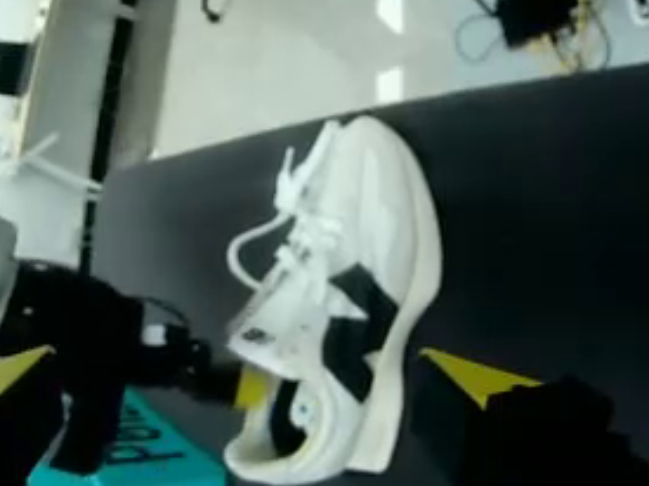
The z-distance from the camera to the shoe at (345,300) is 13 in.
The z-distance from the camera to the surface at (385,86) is 55 in.
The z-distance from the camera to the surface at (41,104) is 109 in.
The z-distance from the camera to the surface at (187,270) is 25 in.
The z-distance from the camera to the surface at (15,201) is 104 in.
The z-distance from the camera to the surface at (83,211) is 117 in.
